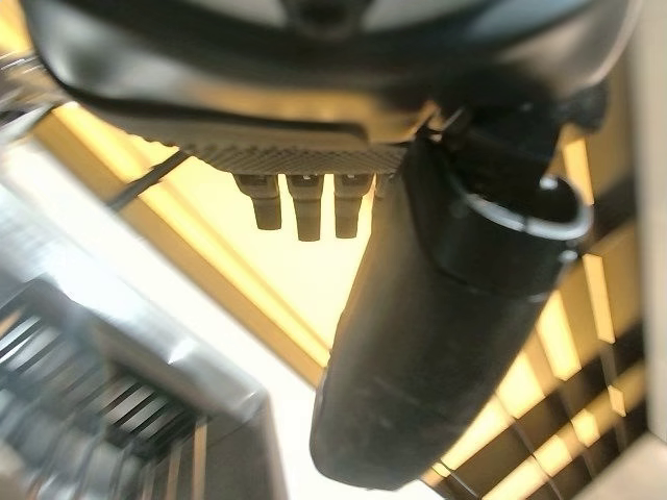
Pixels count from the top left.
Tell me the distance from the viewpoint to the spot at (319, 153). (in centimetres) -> 6.9 cm
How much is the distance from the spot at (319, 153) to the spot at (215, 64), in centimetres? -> 2.7 cm
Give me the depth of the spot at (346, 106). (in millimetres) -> 53 mm
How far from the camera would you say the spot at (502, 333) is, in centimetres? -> 5.8 cm
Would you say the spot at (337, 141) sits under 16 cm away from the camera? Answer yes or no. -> Yes
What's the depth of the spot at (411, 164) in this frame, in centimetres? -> 5.7 cm
